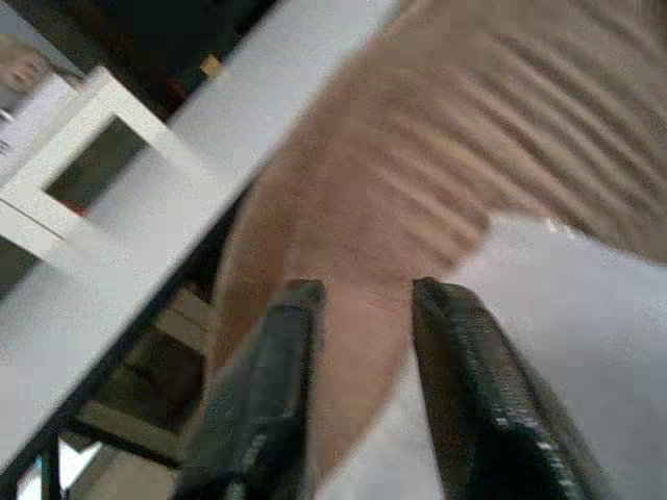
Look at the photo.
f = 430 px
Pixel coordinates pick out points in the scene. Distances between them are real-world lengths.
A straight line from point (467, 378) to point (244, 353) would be 3 cm long.
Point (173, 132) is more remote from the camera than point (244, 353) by 83 cm.
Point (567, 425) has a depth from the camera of 6 cm.
